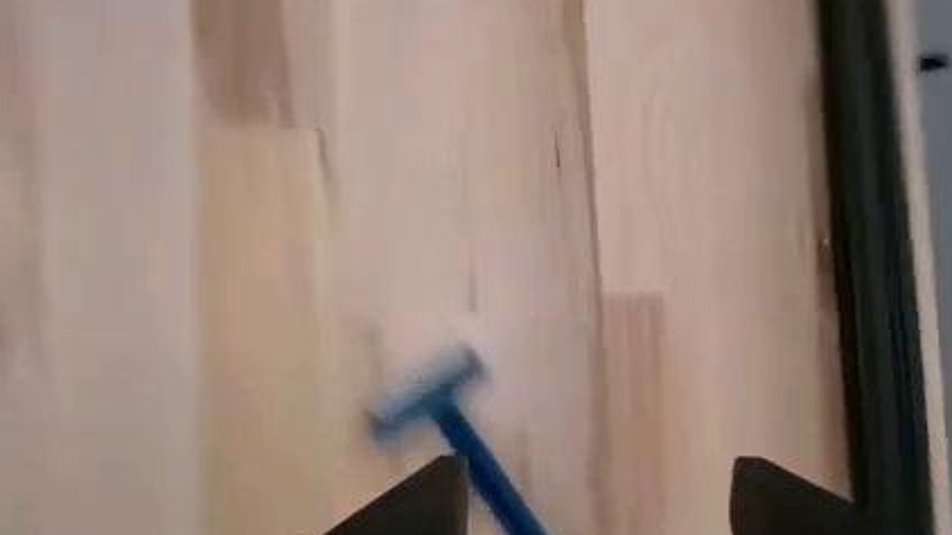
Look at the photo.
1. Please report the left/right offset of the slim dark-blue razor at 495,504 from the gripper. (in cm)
Left by 2.3 centimetres
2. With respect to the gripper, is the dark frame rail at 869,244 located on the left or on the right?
Right
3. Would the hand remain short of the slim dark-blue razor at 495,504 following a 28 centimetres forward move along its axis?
No
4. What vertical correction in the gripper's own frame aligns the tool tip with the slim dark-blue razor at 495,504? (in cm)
Down by 7.5 centimetres
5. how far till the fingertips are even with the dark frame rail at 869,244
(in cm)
Around 17.7 centimetres
